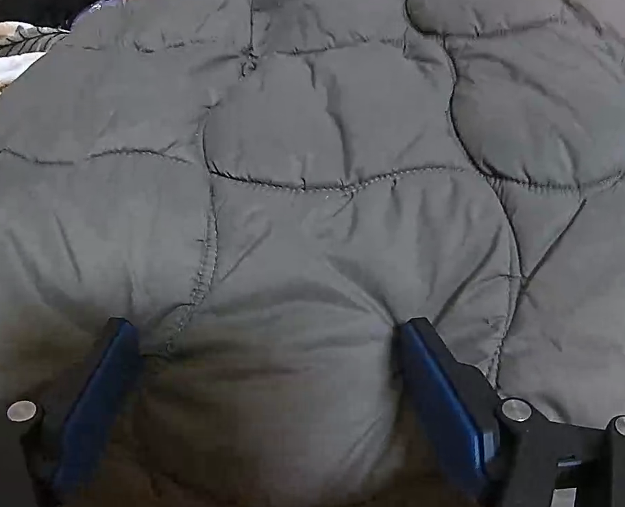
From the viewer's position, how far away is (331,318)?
0.110m

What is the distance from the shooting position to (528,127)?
0.441ft

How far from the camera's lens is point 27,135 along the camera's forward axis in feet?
0.464

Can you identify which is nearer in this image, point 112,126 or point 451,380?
point 451,380

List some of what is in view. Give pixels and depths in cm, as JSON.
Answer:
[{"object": "grey quilted puffer jacket", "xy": [305, 139], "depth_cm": 14.0}]

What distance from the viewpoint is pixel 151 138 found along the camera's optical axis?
0.141 m

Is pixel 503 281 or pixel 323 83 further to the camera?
pixel 323 83

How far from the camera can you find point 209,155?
0.454ft

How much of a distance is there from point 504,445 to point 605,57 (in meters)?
0.186

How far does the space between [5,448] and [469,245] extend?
12.5 cm

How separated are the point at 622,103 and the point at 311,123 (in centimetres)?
13.7

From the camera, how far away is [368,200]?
128mm

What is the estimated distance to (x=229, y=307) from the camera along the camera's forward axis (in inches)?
4.41

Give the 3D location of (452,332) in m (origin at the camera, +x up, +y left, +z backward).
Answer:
(-0.022, -0.039, -0.111)

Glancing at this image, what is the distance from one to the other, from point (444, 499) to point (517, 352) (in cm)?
4.4

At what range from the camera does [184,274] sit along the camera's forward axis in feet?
0.381

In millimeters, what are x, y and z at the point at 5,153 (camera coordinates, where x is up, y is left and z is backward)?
(39, 125, -136)

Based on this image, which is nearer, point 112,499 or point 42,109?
point 112,499
